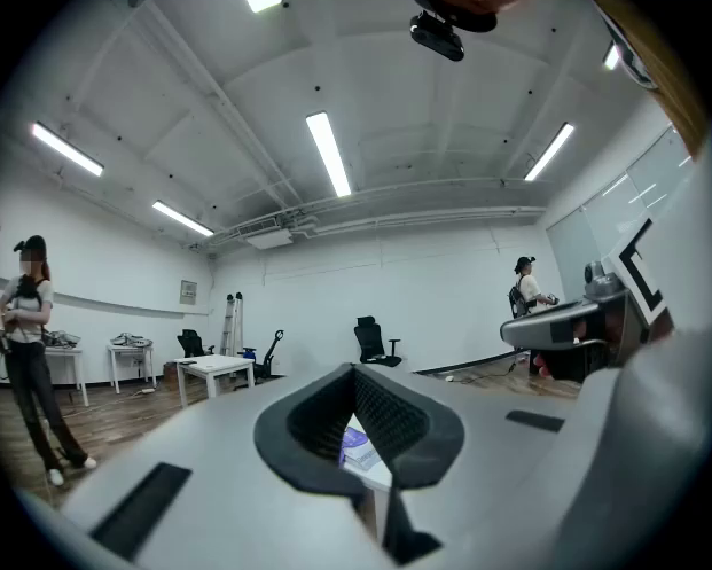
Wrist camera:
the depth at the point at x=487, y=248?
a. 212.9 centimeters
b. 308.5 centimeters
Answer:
b
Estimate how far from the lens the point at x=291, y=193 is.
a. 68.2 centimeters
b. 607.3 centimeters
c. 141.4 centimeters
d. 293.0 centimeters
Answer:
d
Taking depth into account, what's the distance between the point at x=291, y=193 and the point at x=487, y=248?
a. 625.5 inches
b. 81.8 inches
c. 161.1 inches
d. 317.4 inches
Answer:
c
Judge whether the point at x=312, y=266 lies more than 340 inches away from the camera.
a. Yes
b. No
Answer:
b
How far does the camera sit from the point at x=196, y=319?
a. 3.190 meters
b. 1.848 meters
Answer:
a
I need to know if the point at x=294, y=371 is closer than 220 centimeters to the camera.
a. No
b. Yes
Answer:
a
